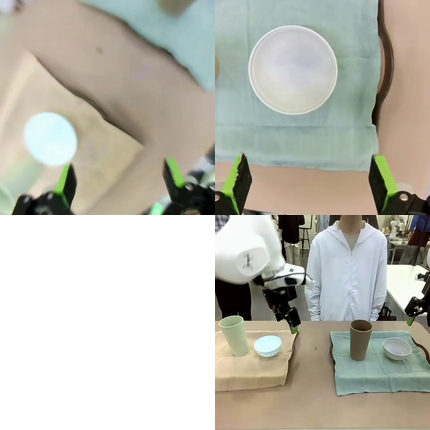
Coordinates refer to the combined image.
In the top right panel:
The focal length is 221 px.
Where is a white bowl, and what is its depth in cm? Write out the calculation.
Pixel: (292, 70)
Endpoints: (248, 70), (337, 70)
Apparent span = 337 - 248 = 89 px
Real span: about 11.5 cm
Depth = focal length * real span / apparent span = 221 * 11.5 / 89 = 28.6 cm
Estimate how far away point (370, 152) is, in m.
0.333
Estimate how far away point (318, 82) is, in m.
0.307
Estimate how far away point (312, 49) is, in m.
0.306
